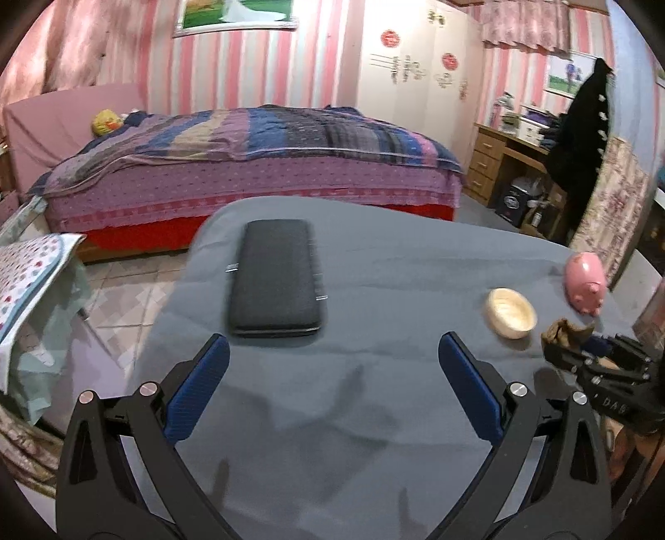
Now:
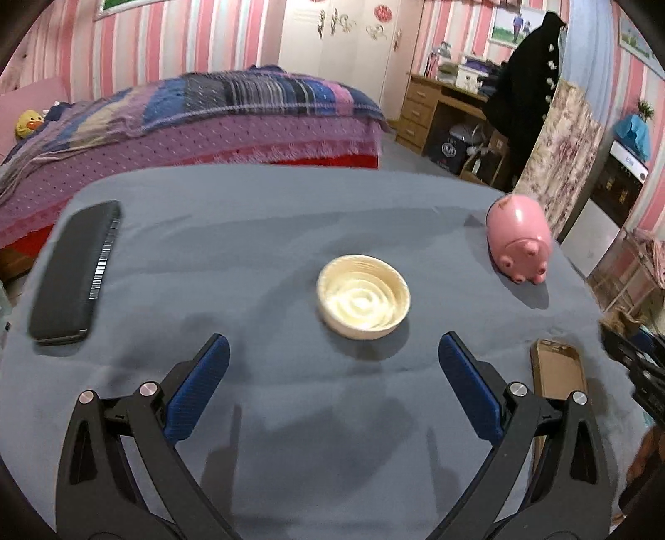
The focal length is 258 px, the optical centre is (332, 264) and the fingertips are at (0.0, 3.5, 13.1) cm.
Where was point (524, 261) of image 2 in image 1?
[589, 298]
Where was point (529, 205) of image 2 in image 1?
[592, 260]
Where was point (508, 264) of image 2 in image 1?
[578, 300]
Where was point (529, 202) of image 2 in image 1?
[592, 258]
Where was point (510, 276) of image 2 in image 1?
[579, 310]
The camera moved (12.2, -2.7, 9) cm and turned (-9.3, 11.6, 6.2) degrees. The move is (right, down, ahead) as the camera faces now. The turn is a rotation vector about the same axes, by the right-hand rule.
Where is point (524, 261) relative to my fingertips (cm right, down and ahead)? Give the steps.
In image 1: (589, 298)
Lens distortion: too large to triangulate
Depth by eye ≈ 19.7 cm
Right of the camera ≈ 18.5 cm
Down from the camera ≈ -0.3 cm
From the fingertips = (right, down, depth) - fingertips = (18.5, -0.3, 19.7) - (0.0, 3.5, 13.1) = (18.5, -3.8, 6.6) cm
Is that point where the fingertips would close? no
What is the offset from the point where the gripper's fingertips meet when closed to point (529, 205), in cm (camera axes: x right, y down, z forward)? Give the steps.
In image 1: (592, 260)
Lens distortion: too large to triangulate
Depth by eye ≈ 20.2 cm
Right of the camera ≈ 20.3 cm
Down from the camera ≈ -6.0 cm
From the fingertips = (right, down, depth) - fingertips = (20.3, -6.0, 20.2) - (0.0, 3.5, 13.1) = (20.3, -9.5, 7.1) cm
Is that point where the fingertips would close? no
